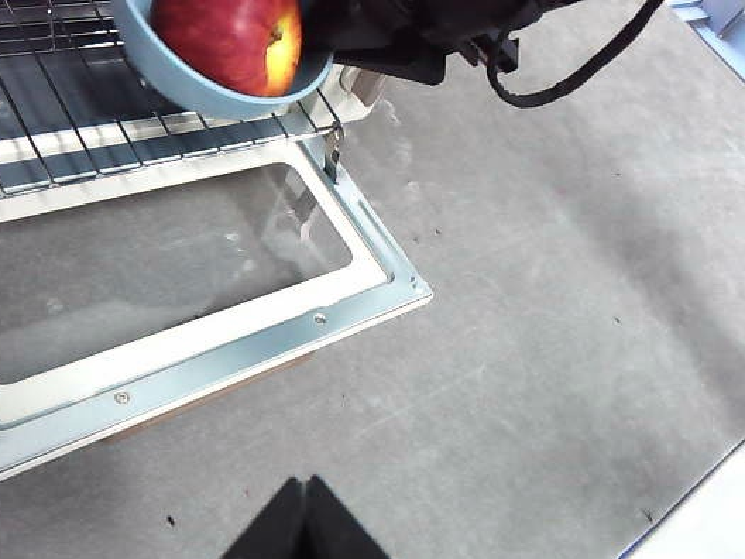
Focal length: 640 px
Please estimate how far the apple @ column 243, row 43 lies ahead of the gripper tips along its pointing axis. 22.9 centimeters
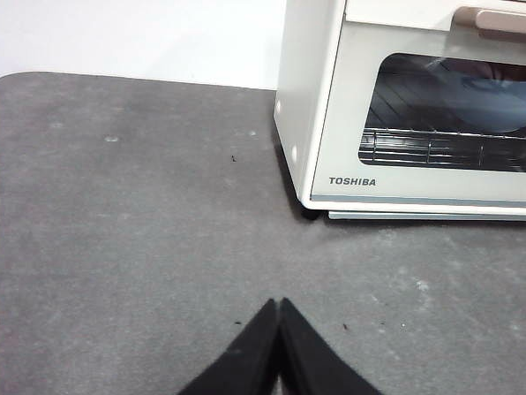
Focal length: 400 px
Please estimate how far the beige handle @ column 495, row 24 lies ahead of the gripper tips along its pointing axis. 17.2 centimeters
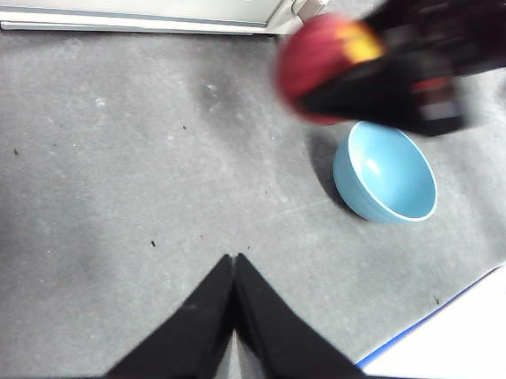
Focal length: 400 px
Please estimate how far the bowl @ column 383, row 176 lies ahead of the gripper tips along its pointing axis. 34.6 centimeters
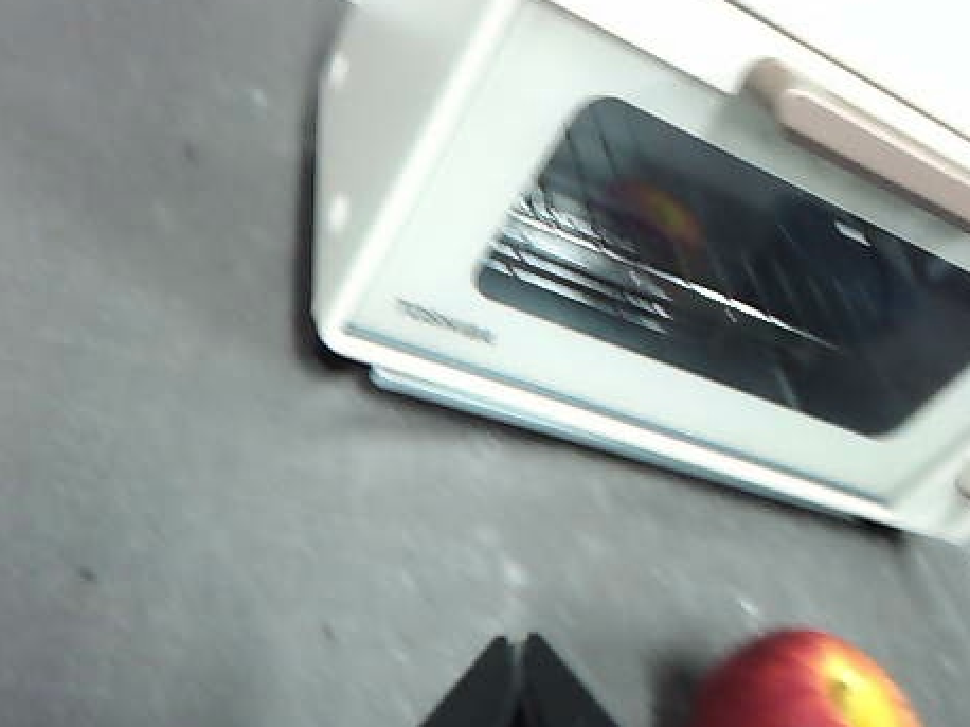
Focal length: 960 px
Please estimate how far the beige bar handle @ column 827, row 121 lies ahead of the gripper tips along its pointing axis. 20.1 centimeters
